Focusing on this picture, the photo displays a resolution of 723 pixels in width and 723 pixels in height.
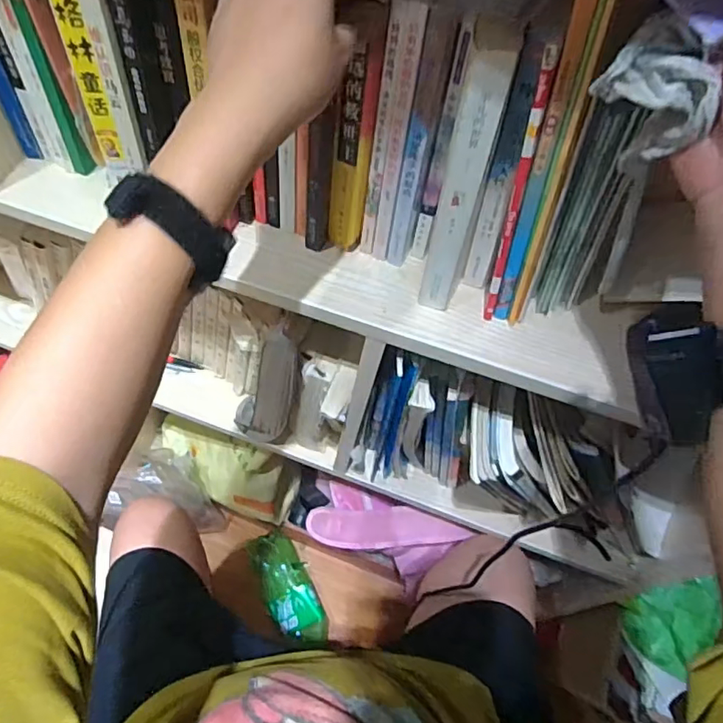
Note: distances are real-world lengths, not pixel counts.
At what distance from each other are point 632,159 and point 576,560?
0.577m

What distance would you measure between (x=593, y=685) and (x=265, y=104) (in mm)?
923

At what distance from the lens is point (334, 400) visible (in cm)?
61.0

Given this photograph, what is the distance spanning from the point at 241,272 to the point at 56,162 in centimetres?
23.3

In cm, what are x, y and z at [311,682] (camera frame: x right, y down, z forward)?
(-4.0, 24.6, 40.1)

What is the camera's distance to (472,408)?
0.597 metres

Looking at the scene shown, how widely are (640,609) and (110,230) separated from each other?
2.808 ft

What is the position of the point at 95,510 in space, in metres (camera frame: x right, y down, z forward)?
(-0.136, 0.076, 0.257)

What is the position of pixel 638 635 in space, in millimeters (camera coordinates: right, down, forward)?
(379, 388, 813)

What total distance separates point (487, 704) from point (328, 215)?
0.479m

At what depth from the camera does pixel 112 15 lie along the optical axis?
1.226 ft

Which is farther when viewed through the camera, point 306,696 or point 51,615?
point 306,696

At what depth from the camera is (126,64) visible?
0.401m

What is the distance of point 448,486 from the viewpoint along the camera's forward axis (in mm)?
788

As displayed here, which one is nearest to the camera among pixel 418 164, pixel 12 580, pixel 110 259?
pixel 12 580

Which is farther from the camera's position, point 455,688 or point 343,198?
point 455,688

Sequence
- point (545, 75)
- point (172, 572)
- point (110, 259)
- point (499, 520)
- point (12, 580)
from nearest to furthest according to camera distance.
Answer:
point (12, 580), point (110, 259), point (545, 75), point (172, 572), point (499, 520)

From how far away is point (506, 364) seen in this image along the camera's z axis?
1.598ft

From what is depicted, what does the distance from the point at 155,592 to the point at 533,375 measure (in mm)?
462

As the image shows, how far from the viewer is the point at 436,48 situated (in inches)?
14.81

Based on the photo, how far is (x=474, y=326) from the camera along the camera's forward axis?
50.2cm

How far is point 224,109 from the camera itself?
283 millimetres

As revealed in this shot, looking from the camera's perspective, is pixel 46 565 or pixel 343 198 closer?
pixel 46 565
